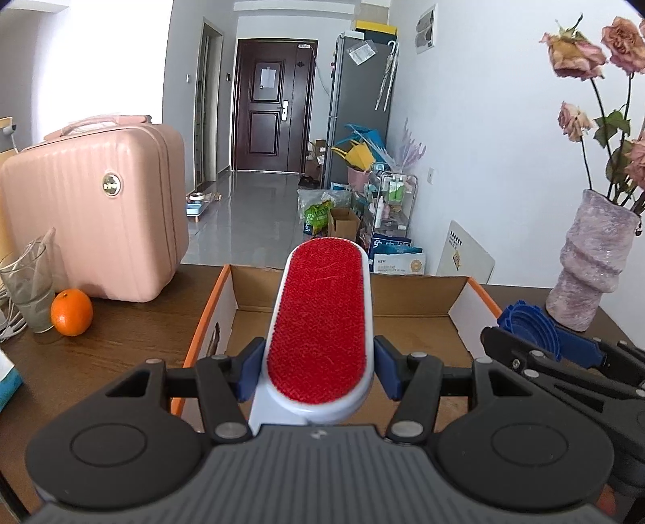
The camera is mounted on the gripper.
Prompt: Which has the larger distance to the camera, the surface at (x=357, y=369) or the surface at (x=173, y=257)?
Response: The surface at (x=173, y=257)

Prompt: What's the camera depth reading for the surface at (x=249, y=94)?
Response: Around 3806 mm

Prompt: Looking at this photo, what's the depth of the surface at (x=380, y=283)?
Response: Around 377 mm

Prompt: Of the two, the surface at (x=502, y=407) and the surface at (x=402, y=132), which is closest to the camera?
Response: The surface at (x=502, y=407)

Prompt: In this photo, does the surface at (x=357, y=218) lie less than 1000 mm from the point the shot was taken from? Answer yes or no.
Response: No

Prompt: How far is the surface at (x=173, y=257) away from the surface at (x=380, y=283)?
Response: Around 282 mm

